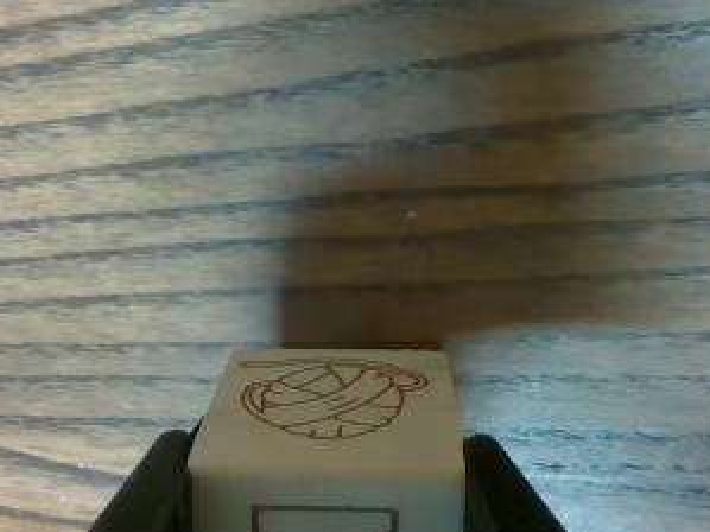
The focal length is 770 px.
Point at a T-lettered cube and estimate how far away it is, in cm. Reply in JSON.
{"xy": [326, 466], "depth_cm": 7.9}
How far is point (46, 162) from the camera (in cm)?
12.4
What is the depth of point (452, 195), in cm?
11.2
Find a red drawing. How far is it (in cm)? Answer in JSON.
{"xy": [338, 397], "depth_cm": 9.6}
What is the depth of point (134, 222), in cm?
12.3
